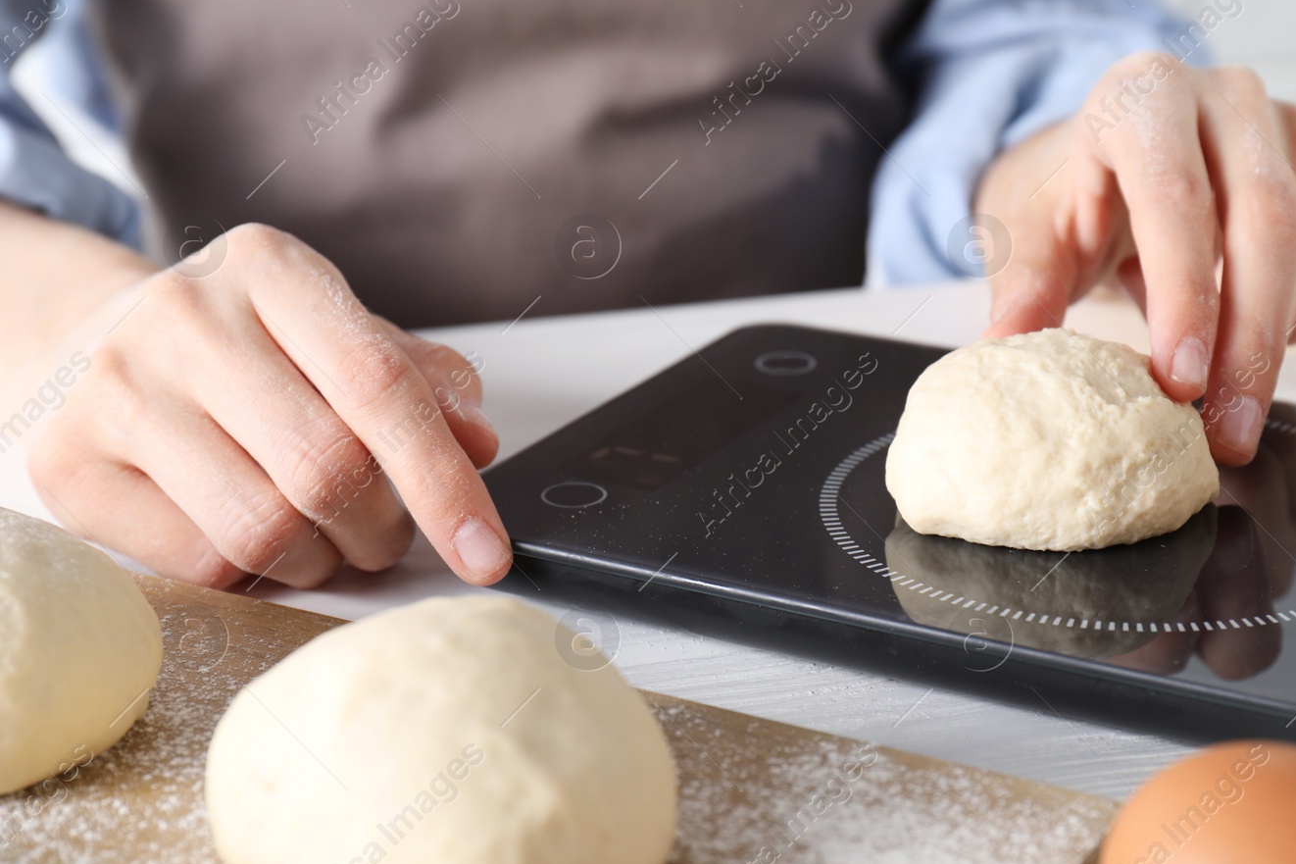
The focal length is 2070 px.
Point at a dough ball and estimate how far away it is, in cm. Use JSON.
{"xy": [1048, 445], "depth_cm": 47.5}
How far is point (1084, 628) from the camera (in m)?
0.433
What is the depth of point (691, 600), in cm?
45.8
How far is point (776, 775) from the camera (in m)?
0.411
